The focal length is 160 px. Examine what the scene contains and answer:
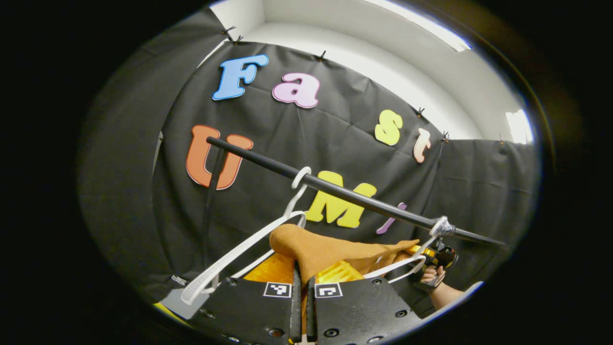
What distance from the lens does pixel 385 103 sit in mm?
656

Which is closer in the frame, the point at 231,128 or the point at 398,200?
the point at 231,128

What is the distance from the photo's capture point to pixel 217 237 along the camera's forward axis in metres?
0.607

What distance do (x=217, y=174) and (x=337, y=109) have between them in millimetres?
588

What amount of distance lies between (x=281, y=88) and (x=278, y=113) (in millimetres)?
135

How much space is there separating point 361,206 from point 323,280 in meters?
0.118

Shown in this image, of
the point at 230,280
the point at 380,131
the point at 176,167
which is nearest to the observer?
the point at 230,280

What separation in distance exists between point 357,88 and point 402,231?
3.280 ft

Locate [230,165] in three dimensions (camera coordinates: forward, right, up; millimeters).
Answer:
(564, -305, 55)

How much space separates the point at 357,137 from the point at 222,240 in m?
0.867

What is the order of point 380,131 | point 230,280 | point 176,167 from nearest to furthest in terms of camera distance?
point 230,280
point 176,167
point 380,131

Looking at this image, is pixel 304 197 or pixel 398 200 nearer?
pixel 304 197

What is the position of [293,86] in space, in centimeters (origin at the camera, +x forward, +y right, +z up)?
(55.6, -5.5, 44.7)

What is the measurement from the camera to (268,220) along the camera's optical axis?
2.101ft

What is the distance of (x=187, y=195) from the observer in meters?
0.543

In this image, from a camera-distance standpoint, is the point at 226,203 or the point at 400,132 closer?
the point at 226,203

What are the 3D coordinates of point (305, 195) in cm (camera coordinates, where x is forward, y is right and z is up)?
(66.1, -0.3, -9.1)

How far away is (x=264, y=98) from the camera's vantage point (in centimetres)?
54.3

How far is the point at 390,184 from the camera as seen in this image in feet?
2.350

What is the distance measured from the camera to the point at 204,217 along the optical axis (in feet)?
0.925

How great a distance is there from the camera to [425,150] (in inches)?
29.30

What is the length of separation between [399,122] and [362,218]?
0.638 m

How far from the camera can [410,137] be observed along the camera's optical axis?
2.336 ft
